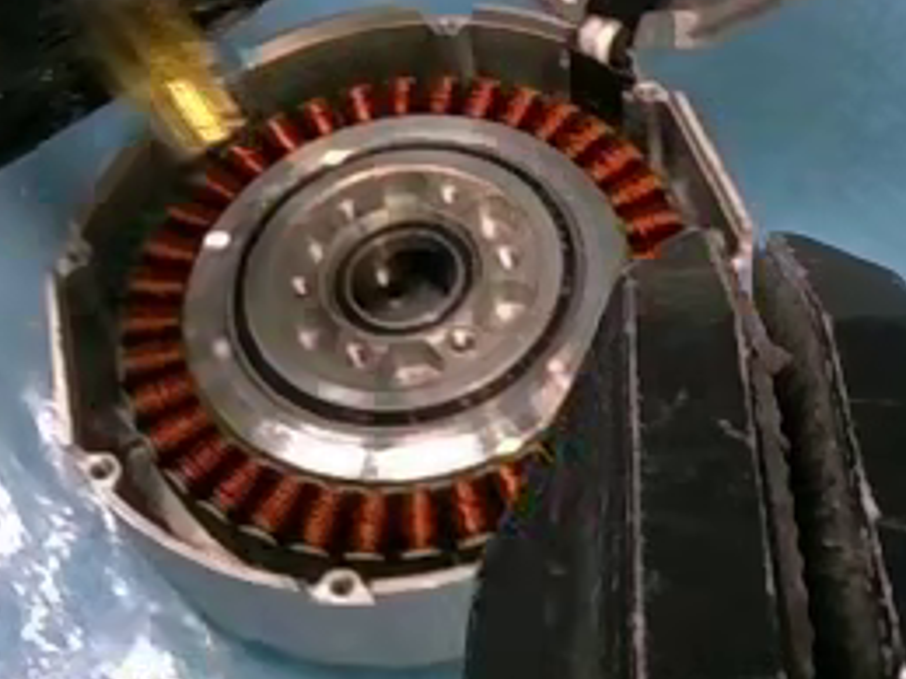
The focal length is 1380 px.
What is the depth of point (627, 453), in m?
0.071
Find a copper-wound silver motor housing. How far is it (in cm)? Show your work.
Pixel: (362, 330)
Edge pixels: (165, 577), (557, 26)
Size in the image = √((557 − 165)² + (577 − 26)²) = 676 px
True size ≈ 9.1 cm
Distance = focal length × true size ÷ size in the image = 1380 × 9.1 ÷ 676 = 18.6 cm
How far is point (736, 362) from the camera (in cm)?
7.8
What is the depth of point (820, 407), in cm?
7.5
